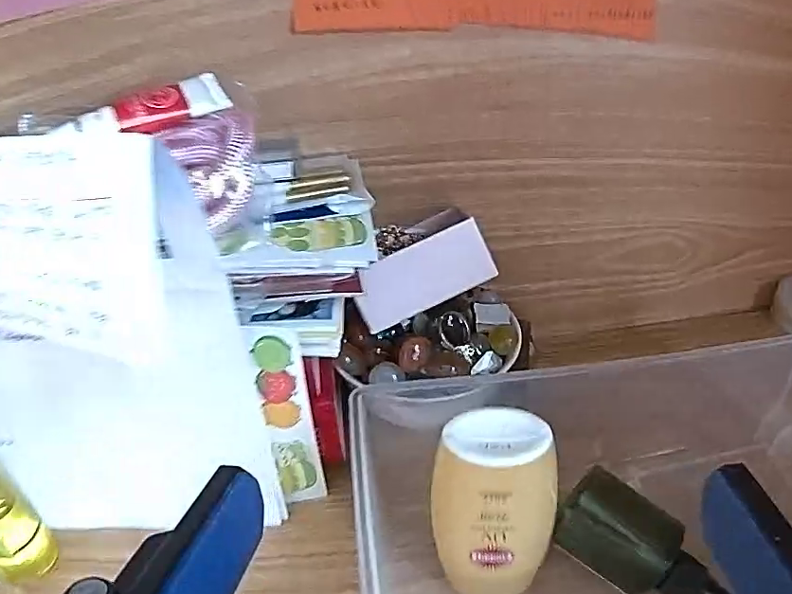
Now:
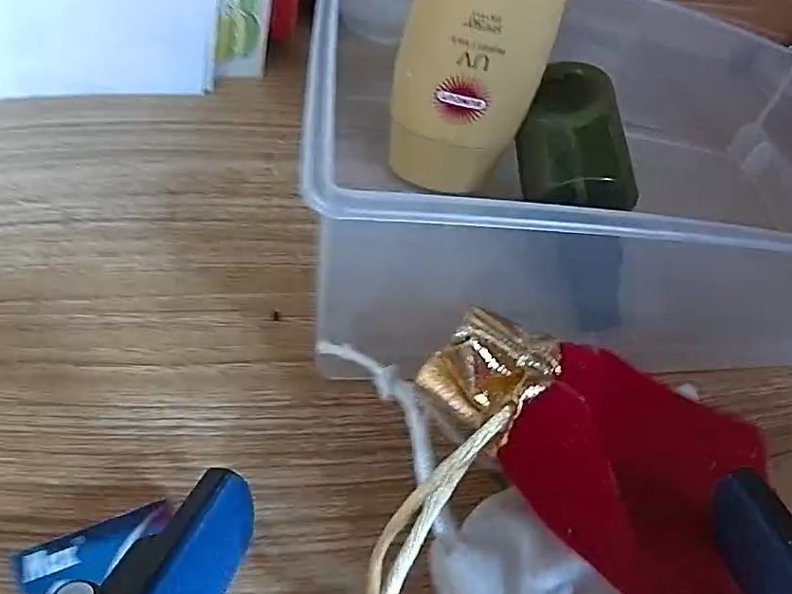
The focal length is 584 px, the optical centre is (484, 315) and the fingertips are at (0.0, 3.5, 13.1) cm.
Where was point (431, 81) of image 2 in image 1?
[464, 550]
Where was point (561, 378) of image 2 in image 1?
out of view
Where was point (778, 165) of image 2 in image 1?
out of view
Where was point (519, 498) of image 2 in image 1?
out of view
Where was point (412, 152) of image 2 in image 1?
[463, 583]
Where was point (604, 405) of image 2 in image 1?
out of view
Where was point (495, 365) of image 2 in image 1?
out of view
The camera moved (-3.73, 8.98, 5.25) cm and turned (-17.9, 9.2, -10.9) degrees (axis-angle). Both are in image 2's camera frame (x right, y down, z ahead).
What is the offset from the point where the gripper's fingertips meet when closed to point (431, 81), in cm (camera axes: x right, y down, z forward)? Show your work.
Match in image 1: (464, 550)
Lens distortion: too large to triangulate
Estimated depth ≈ 17.5 cm
Right of the camera ≈ -1.7 cm
Down from the camera ≈ -7.5 cm
From the fingertips = (right, down, depth) − fingertips = (-1.7, -7.5, 17.5) − (0.0, 3.5, 13.1) = (-1.7, -11.0, 4.4) cm
Would closing now pinch that exact spot? no
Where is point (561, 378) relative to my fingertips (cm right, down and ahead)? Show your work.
Match in image 1: out of view, so can't triangulate
Estimated depth ≈ 11.9 cm
Right of the camera = (x − centre x) × depth / focal length = (561 − 484) × 11.9 / 584 = 1.6 cm
Down from the camera = (y − centre y) × depth / focal length = (378 − 315) × 11.9 / 584 = 1.3 cm
From the fingertips = (right, down, depth) − fingertips = (1.6, 1.3, 11.9) − (0.0, 3.5, 13.1) = (1.6, -2.2, -1.2) cm
Would closing now pinch that exact spot? no
